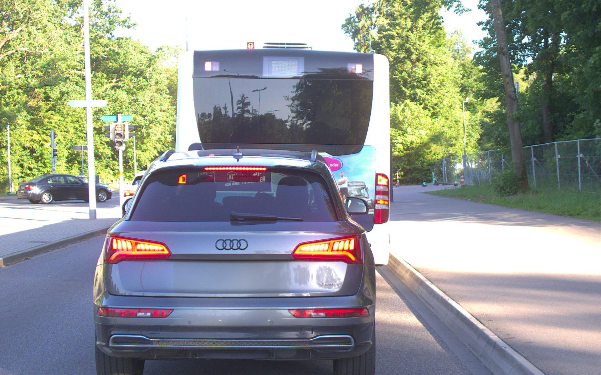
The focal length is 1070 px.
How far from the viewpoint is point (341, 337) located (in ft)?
21.5

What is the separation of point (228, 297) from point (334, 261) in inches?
27.2

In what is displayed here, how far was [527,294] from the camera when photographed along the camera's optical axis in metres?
11.3

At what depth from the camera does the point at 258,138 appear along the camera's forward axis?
1233cm

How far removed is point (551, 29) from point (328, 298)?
43.1 meters

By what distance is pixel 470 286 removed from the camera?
12.3 meters

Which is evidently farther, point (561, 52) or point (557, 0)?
point (561, 52)

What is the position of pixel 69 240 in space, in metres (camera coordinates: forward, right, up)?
(21.09, -4.51, -1.11)

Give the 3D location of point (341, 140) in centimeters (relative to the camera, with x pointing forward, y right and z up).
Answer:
(1230, 49, 49)

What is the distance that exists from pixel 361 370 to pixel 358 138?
5.54 meters

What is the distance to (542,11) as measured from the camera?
41.4 meters

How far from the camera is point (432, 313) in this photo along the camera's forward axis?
11.4m

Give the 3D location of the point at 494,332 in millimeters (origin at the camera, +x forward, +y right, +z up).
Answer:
(8959, 1635, -1233)

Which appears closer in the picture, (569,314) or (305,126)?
(569,314)

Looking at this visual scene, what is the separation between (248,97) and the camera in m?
12.3

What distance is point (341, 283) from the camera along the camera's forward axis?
6.66m

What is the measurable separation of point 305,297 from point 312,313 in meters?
0.11

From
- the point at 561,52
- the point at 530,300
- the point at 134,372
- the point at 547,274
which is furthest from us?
the point at 561,52

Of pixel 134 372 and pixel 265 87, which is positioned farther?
pixel 265 87

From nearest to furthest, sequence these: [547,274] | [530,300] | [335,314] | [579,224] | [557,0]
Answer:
[335,314]
[530,300]
[547,274]
[579,224]
[557,0]

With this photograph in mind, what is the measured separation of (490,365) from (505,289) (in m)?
3.53

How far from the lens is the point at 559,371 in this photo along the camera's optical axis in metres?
7.12

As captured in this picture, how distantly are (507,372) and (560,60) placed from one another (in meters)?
41.0
